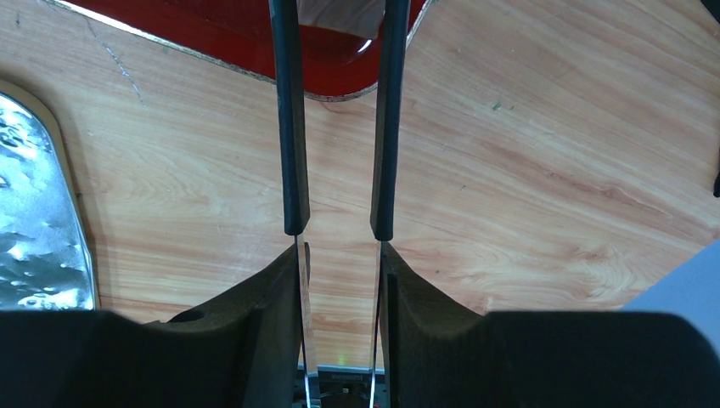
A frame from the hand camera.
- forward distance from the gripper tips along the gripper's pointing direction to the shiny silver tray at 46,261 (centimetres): 3.1
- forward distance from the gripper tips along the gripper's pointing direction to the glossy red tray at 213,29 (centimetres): 6.7
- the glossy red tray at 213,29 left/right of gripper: left
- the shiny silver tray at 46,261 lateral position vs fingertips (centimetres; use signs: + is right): -18.0
